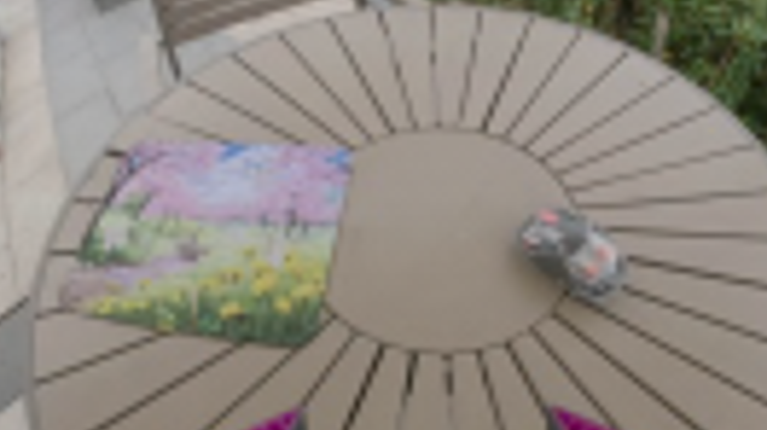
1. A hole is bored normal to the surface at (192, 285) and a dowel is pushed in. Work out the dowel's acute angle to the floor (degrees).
89
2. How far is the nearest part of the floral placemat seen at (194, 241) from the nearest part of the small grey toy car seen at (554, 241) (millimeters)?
158
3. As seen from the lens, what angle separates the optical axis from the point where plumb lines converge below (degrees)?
40
